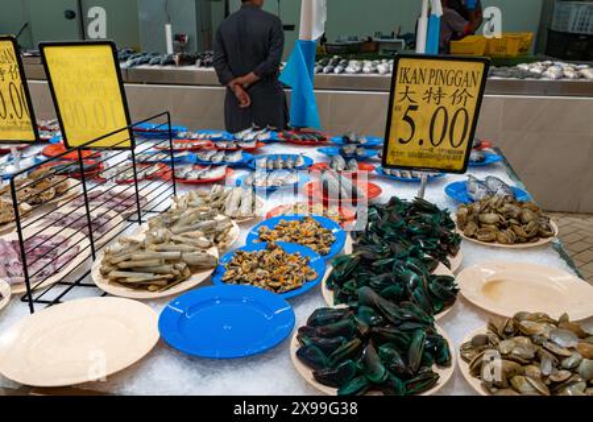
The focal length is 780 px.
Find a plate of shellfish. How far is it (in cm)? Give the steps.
Location: (370, 355)
Endpoints: (290, 346), (455, 364)
Span in pixels = sqrt((455 - 290)^2 + (364 - 346)^2) = 166 px
Real span ≈ 25.7 cm
Distance = focal length * real span / span in pixels = 780 * 25.7 / 166 = 120.8 cm
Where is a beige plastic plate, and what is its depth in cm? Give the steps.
Location: (334, 392)
Endpoints: (295, 368), (453, 368)
Span in pixels = 453 - 295 = 158 px
Real span ≈ 24.6 cm
Distance = focal length * real span / span in pixels = 780 * 24.6 / 158 = 121.4 cm
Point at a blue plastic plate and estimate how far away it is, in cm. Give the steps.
Location: (225, 322)
Endpoints: (158, 325), (294, 318)
Span in pixels = sqrt((294 - 158)^2 + (325 - 318)^2) = 136 px
Real span ≈ 23.2 cm
Distance = focal length * real span / span in pixels = 780 * 23.2 / 136 = 133.1 cm
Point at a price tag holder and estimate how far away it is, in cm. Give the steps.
Location: (434, 112)
Endpoints: (415, 169), (451, 57)
Span in pixels = sqrt((451 - 415)^2 + (169 - 57)^2) = 118 px
Real span ≈ 26.1 cm
Distance = focal length * real span / span in pixels = 780 * 26.1 / 118 = 172.5 cm
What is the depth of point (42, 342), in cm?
128.1
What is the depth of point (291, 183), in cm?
198.7
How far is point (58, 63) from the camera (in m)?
1.690
